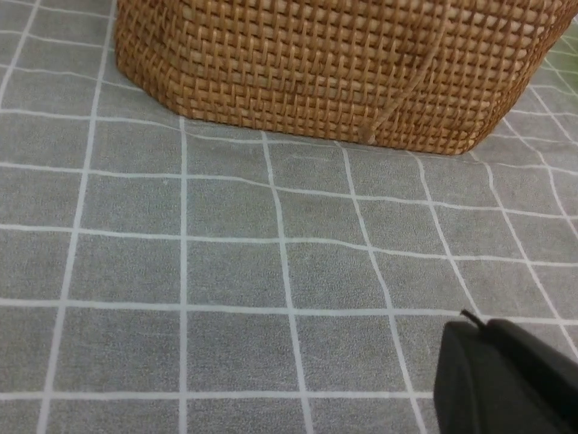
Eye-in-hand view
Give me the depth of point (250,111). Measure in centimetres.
32.3
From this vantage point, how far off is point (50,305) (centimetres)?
21.5
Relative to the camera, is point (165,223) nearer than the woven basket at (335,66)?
Yes.
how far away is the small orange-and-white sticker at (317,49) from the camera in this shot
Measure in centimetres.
Small orange-and-white sticker not visible.
